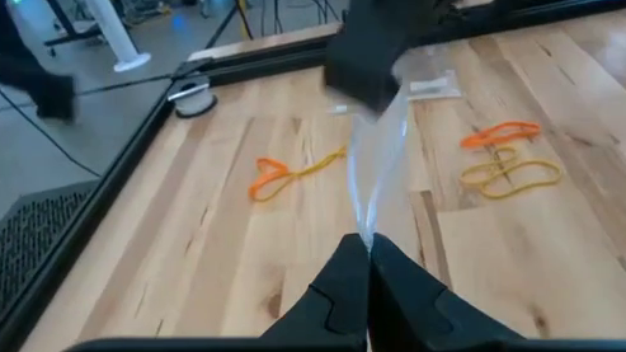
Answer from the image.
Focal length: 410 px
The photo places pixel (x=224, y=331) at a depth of 32 cm.
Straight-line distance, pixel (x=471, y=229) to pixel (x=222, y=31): 359 cm.
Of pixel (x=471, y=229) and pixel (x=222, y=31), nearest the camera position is pixel (x=471, y=229).
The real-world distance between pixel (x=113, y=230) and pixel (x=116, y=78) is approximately 322 cm.
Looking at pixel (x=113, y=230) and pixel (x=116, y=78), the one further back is pixel (x=116, y=78).
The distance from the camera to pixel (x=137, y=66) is 338 cm.
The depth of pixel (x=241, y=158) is 50 cm.
